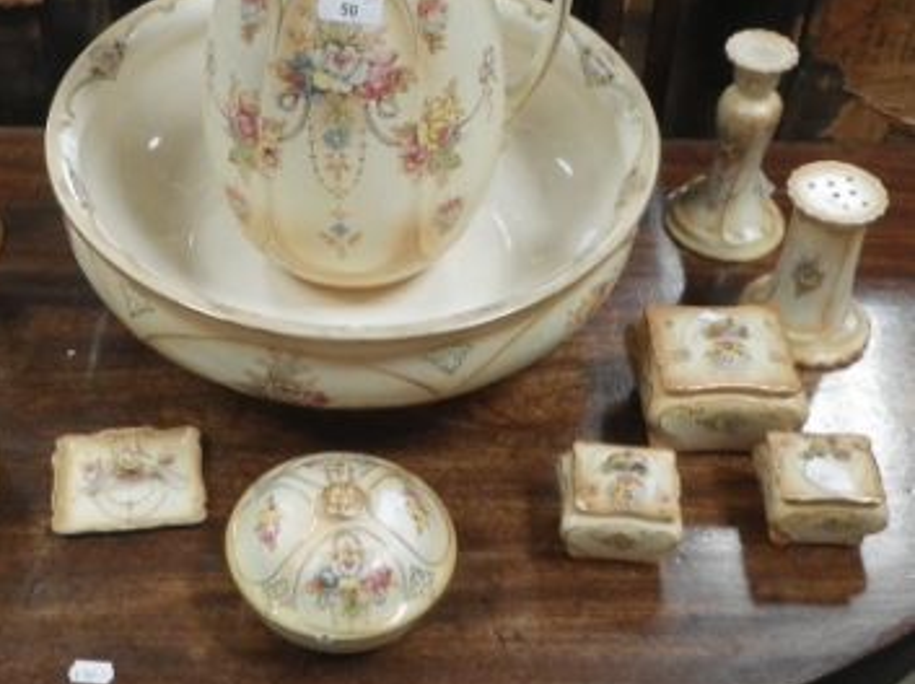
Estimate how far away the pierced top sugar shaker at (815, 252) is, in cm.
69.8
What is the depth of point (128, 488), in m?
0.65
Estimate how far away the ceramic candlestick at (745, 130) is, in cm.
77.3
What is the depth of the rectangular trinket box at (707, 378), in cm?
66.9
